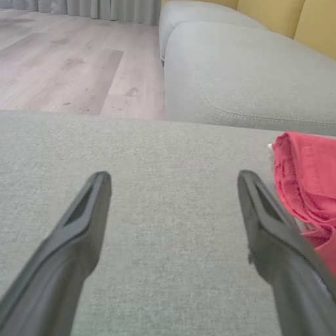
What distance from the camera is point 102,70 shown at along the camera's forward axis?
1.81 meters

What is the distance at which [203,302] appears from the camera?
18.9 centimetres

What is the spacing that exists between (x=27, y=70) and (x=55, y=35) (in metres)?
0.94

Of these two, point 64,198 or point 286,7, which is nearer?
point 64,198

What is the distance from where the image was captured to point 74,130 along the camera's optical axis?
372 millimetres

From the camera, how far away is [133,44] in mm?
2472

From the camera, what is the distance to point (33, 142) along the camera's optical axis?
1.109 ft

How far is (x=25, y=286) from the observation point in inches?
2.60

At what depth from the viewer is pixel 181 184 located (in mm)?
285

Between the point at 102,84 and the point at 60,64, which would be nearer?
the point at 102,84

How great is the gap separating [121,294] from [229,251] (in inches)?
3.12

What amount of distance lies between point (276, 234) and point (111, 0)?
3731 millimetres

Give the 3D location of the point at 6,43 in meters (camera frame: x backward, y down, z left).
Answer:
(-2.057, -0.812, 1.054)

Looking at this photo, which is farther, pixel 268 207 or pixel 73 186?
pixel 73 186

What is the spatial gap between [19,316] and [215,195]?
8.81 inches

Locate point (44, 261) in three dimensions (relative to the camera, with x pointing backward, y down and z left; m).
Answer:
(-0.072, 0.021, 0.027)

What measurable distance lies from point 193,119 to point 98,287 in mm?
505

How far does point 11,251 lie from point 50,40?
239.4 centimetres

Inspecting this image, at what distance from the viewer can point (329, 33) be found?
1.22 metres

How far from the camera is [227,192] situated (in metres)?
0.28

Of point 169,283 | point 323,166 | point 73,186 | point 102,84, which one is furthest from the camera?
point 102,84

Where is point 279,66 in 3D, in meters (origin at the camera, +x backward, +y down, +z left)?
(-0.784, -0.255, -0.280)

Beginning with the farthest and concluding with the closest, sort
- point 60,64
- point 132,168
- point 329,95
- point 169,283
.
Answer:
point 60,64
point 329,95
point 132,168
point 169,283
